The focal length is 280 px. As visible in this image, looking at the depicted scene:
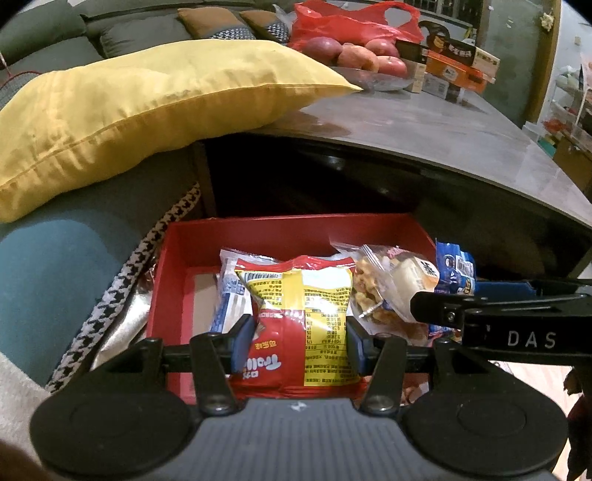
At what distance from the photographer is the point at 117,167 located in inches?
7.48

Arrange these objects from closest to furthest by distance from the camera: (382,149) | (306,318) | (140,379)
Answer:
1. (140,379)
2. (306,318)
3. (382,149)

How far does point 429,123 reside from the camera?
1.130ft

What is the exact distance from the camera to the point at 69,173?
0.156 metres

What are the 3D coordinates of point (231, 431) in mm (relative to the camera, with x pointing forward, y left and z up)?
(50, 14, -38)

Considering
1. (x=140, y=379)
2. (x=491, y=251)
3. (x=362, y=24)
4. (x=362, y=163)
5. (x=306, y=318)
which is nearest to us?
(x=140, y=379)

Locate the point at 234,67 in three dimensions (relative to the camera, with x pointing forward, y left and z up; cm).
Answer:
(18.8, 5.3, 15.9)

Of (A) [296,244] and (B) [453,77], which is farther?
(B) [453,77]

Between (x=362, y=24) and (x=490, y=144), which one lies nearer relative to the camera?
(x=490, y=144)

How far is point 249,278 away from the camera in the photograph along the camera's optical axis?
15.3cm

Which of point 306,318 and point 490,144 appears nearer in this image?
point 306,318

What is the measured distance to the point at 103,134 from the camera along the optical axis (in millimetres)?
155

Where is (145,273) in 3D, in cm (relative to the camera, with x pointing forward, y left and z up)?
(26.6, 16.5, -1.8)

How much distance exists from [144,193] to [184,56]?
152mm

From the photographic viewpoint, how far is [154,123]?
0.172 meters

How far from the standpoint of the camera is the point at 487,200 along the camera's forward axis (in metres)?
0.257

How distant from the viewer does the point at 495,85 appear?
1.652m

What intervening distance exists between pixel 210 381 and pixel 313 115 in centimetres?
32.5

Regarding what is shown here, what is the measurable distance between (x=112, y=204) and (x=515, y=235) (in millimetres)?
460

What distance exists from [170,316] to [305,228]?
167 mm

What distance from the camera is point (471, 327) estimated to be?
0.306 feet

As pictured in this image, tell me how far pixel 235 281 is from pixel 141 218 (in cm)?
12.0

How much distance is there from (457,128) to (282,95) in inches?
12.25
